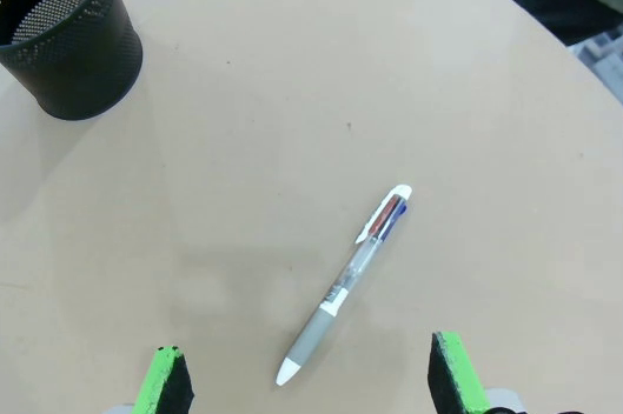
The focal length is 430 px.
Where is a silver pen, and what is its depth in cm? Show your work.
Position in the image: (391, 207)
Edge pixels: (278, 383), (406, 184)
Size in pixels = sqrt((406 - 278)^2 + (383 - 184)^2) = 237 px
Real size: about 14.1 cm
Depth = focal length * real size / size in pixels = 430 * 14.1 / 237 = 25.6 cm
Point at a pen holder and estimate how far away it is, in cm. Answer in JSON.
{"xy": [61, 59], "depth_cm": 17.8}
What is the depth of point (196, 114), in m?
0.25
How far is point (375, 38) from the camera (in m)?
0.27
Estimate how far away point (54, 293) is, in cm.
22.7
